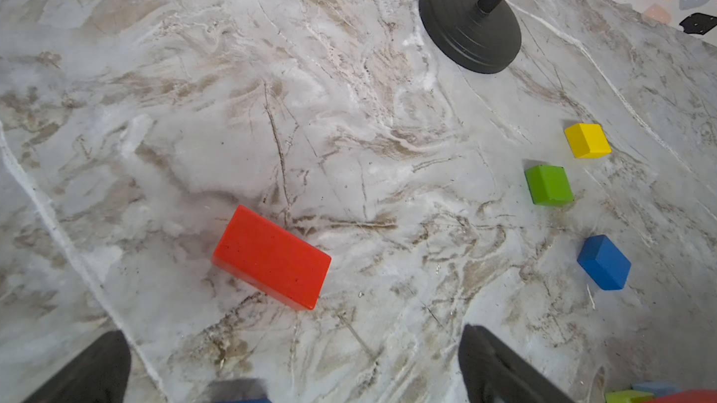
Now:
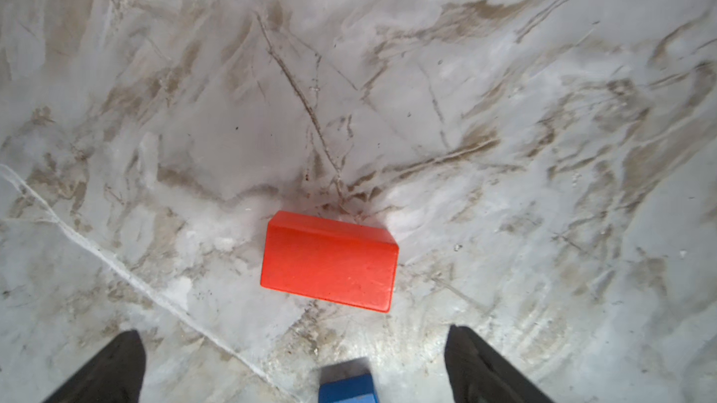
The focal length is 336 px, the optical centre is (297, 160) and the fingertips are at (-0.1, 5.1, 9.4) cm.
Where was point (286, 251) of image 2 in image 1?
[246, 231]
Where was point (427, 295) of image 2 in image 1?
[332, 329]
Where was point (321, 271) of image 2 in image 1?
[270, 259]
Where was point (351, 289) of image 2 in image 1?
[290, 282]
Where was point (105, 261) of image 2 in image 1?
[34, 203]
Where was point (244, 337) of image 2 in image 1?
[153, 329]
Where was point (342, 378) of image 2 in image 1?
[239, 399]
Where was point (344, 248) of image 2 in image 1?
[293, 246]
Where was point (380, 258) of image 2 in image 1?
[319, 265]
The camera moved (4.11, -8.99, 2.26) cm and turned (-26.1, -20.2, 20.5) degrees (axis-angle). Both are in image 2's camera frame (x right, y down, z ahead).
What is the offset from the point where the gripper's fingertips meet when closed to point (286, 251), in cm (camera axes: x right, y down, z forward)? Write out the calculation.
In image 1: (246, 231)
Lens distortion: small
Without the rotation = (246, 231) rotated by (26.1, 20.2, -20.5) degrees = (366, 68)
Parallax in y = 68 − 251 = -183 px
Pixels from centre = 68 − 160 = -92 px
Depth = (focal length × move down − pixels from centre × move ahead) / parallax = (336 × (-8.99) − (-92) × 2.26) / (-183) = (-3020.64 − (-207.92)) / (-183) = -2812.72 / (-183) = 15.4 cm
Right of the camera ≈ -0.5 cm
Down from the camera ≈ 3.9 cm
Offset = (right, down, depth) − fingertips = (-0.5, 3.9, 15.4) − (-0.1, 5.1, 9.4) = (-0.4, -1.2, 6.0) cm
If I closed now, would that point be between the fingertips? no
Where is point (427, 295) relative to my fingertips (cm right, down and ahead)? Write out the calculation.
In image 1: (332, 329)
Lens distortion: small
Without the rotation = (332, 329) rotated by (26.1, 20.2, -20.5) degrees = (484, 130)
Parallax in y = 130 − 295 = -165 px
Pixels from centre = 130 − 160 = -30 px
Depth = (focal length × move down − pixels from centre × move ahead) / parallax = (336 × (-8.99) − (-30) × 2.26) / (-165) = (-3020.64 − (-67.8)) / (-165) = -2952.84 / (-165) = 17.9 cm
Right of the camera ≈ 7.0 cm
Down from the camera ≈ 6.7 cm
Offset = (right, down, depth) − fingertips = (7.0, 6.7, 17.9) − (-0.1, 5.1, 9.4) = (7.1, 1.6, 8.5) cm
If I closed now, would that point be between the fingertips? no
